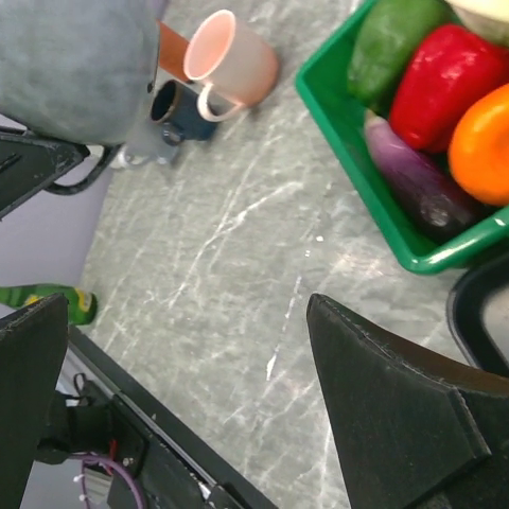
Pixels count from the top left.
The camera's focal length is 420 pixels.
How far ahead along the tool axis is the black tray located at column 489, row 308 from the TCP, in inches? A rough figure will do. Approximately 3 inches.
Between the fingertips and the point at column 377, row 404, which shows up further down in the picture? In the picture, the point at column 377, row 404 appears further down.
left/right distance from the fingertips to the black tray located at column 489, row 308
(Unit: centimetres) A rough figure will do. Around 21 centimetres right.
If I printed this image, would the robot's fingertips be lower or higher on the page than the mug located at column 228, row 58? The robot's fingertips are lower in the image.
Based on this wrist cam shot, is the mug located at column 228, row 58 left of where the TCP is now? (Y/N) N
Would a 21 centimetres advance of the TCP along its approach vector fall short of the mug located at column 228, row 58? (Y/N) Y
